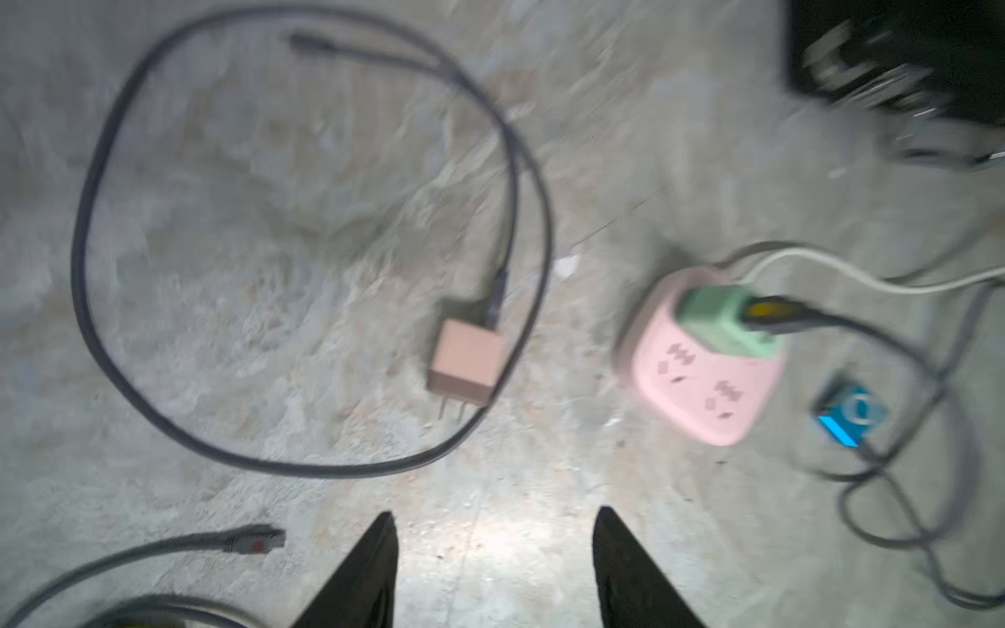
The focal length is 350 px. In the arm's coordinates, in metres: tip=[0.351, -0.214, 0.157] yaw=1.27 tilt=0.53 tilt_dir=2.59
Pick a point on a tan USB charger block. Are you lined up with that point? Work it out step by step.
Tan USB charger block: pixel (469, 345)
Where the gripper would land: (464, 407)
Gap right in the image: about 0.001 m
Gap up in the image: about 0.041 m
Image right, in the arm's axes = (cos(yaw), sin(yaw)) = (cos(1.27), sin(1.27)) = (0.296, 0.955)
Image up, in the arm's axes = (-sin(yaw), cos(yaw)) = (-0.955, 0.296)
Move = gap right * image right + gap up * image up = 0.001 * (0.296, 0.955) + 0.041 * (-0.955, 0.296) = (-0.039, 0.013) m
New position = tip + move = (0.351, -0.214) + (-0.039, 0.013) = (0.312, -0.201) m
Length of the move = sqrt((-0.039)^2 + 0.013^2) = 0.041 m
Lined up (within 0.02 m)? 0.041 >= 0.02, so no
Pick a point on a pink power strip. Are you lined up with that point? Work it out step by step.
Pink power strip: pixel (710, 391)
Where the gripper would land: (464, 407)
Gap right in the image: about 0.163 m
Gap up in the image: about 0.012 m
Image right, in the arm's axes = (cos(yaw), sin(yaw)) = (cos(1.27), sin(1.27)) = (0.296, 0.955)
Image up, in the arm's axes = (-sin(yaw), cos(yaw)) = (-0.955, 0.296)
Move = gap right * image right + gap up * image up = 0.163 * (0.296, 0.955) + 0.012 * (-0.955, 0.296) = (0.037, 0.159) m
New position = tip + move = (0.351, -0.214) + (0.037, 0.159) = (0.388, -0.055) m
Length of the move = sqrt(0.037^2 + 0.159^2) = 0.163 m
Lined up (within 0.02 m)? 0.163 >= 0.02, so no
